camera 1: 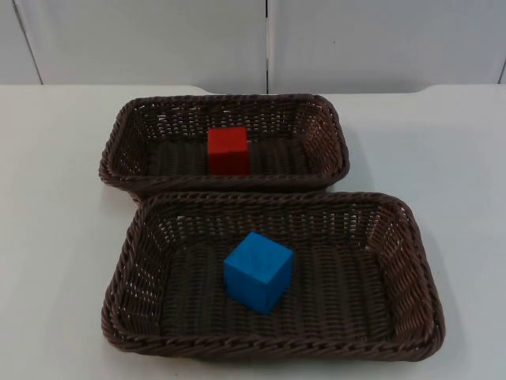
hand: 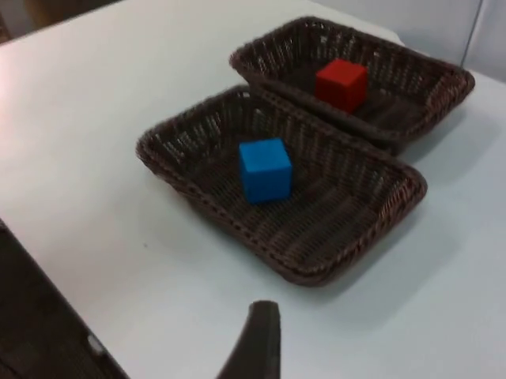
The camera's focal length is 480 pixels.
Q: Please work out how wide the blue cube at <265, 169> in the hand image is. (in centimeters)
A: ~5.7 cm
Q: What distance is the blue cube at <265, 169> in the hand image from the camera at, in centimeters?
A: ~51.3 cm
